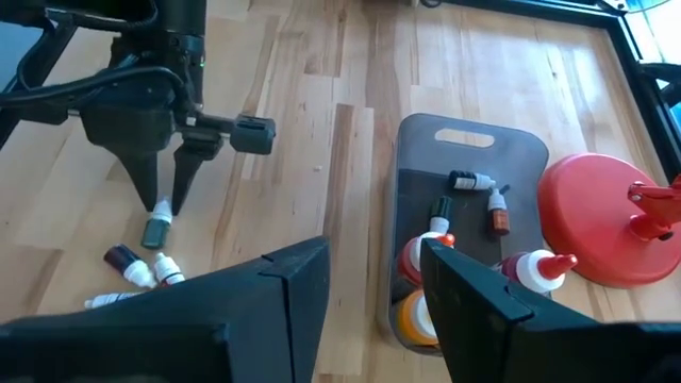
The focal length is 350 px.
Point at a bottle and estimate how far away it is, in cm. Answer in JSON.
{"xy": [537, 269], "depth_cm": 23.6}
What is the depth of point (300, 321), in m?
0.069
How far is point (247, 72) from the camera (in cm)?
40.8
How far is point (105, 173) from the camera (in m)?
0.331
